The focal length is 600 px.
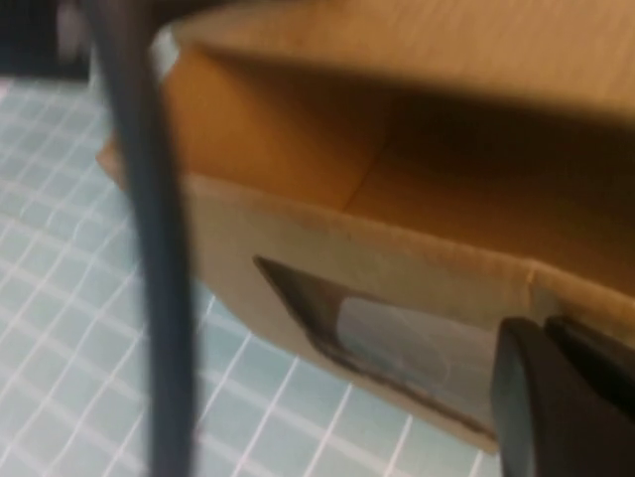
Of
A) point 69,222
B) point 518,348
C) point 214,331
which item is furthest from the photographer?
point 69,222

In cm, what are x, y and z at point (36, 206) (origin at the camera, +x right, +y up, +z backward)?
(-27.8, 4.0, -61.6)

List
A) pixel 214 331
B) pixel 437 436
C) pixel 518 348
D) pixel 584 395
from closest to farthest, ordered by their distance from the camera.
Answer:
pixel 584 395 → pixel 518 348 → pixel 437 436 → pixel 214 331

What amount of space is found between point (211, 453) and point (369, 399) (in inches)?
4.41

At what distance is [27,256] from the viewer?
57.7cm

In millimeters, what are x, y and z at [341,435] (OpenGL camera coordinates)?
(20, -121, -381)

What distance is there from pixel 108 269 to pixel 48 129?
0.830ft

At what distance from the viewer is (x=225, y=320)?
45.9cm

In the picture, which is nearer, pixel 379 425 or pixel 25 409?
pixel 379 425

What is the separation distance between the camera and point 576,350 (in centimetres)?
9.5

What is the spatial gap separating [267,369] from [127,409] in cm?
11.1

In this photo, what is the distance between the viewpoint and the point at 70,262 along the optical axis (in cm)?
55.2

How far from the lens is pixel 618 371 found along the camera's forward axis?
0.09 meters

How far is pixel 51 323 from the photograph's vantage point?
1.698 ft

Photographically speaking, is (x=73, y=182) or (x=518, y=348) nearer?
(x=518, y=348)

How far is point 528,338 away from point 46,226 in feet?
1.90

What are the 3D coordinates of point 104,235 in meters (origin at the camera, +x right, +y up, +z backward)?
(-0.190, 0.009, -0.558)

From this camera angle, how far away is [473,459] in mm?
351

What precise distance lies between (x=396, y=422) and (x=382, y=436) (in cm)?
1.2

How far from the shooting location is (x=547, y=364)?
3.26 inches

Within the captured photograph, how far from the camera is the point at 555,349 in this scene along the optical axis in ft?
0.29

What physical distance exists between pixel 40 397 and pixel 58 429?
1.46 inches
